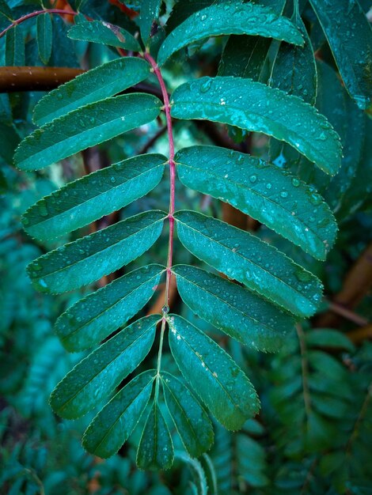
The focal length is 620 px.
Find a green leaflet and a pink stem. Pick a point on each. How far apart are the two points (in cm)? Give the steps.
Green leaflet: pixel (261, 115), depth ~ 16.0 cm
Pink stem: pixel (172, 166), depth ~ 18.0 cm
Difference in the image plane ~ 2.6 cm
Depth difference = 18.0 - 16.0 = 2.0 cm
Distance = sqrt(difference in the image plane**2 + depth difference**2) = sqrt(2.6**2 + 2.0**2) = 3.3 cm
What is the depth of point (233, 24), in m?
0.16
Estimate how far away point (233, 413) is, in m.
0.16
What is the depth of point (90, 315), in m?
0.17
